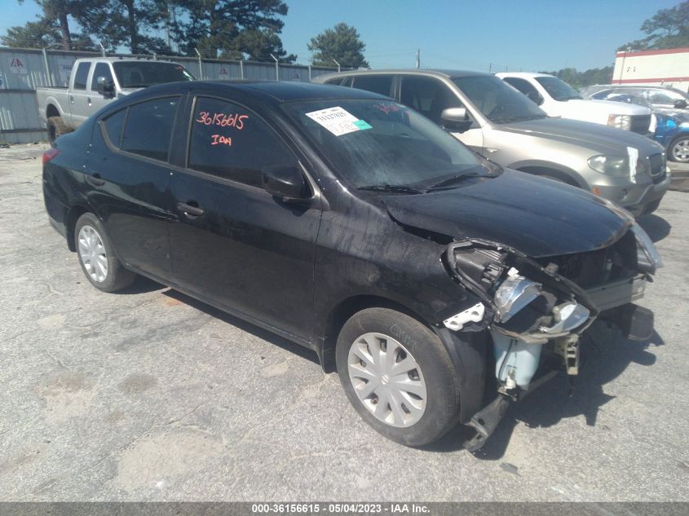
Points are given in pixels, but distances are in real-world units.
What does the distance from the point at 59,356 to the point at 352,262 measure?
7.50 feet

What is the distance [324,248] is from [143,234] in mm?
1786

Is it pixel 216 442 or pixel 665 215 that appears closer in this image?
pixel 216 442

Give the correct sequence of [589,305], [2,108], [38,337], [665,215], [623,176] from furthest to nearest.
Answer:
[2,108] → [665,215] → [623,176] → [38,337] → [589,305]

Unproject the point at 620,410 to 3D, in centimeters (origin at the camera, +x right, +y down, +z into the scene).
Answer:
(159, 88, 297)

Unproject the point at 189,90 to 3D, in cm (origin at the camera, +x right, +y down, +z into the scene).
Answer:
(-108, -117, 359)

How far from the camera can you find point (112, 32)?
125 ft

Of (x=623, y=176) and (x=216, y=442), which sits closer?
(x=216, y=442)

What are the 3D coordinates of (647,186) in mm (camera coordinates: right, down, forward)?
(3180, -752, 5395)

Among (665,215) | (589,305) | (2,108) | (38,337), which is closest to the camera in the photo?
(589,305)

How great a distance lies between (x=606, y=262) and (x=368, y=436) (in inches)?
64.3

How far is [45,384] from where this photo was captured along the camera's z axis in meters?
3.21

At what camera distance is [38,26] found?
40.5 m

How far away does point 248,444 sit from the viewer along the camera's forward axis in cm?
270

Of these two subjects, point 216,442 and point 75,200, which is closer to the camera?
point 216,442

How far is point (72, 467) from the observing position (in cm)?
254

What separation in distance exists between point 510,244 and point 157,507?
2.00 m

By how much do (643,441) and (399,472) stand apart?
52.1 inches

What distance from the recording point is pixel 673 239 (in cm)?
617

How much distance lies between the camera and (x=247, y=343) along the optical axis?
3.72 meters

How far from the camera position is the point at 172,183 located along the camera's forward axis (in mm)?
3533

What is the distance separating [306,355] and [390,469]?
1.19 metres

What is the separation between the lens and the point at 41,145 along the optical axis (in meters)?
15.8
